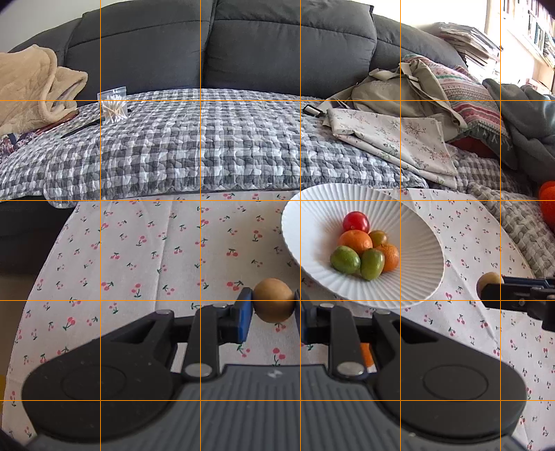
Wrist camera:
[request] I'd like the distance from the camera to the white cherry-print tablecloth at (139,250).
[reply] 29.6 centimeters
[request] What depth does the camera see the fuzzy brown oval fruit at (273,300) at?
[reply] 13.8 centimeters
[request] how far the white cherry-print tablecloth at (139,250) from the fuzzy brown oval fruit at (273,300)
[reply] 23.3 centimeters
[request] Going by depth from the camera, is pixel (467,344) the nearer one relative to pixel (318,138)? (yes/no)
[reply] yes
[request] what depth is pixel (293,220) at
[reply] 31.2 centimeters
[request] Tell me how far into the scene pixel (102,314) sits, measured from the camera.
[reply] 22.4 centimeters
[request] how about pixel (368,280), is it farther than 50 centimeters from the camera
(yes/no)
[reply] no
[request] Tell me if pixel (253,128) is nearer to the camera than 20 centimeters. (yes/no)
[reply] no
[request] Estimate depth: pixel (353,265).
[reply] 26.8 centimeters
